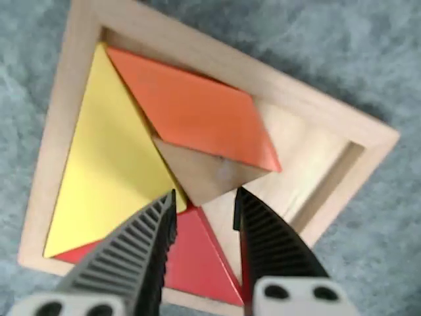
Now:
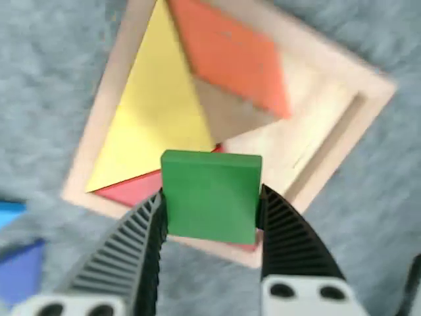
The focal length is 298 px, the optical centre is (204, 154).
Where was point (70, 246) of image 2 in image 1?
hidden
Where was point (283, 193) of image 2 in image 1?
hidden
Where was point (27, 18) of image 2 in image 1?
out of view
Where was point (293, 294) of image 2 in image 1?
on the gripper
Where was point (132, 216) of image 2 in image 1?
on the gripper
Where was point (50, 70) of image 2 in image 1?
out of view
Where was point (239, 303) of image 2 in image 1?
out of view
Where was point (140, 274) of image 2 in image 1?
on the gripper
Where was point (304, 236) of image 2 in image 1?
on the gripper
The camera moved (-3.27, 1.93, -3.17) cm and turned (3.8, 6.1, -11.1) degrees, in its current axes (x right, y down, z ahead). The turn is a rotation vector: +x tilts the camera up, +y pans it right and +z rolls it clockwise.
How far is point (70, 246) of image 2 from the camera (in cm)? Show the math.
Same point in image 1: hidden, so can't triangulate
Depth ≈ 19.4 cm
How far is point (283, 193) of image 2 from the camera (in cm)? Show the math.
Same point in image 1: hidden, so can't triangulate
Depth ≈ 15.7 cm
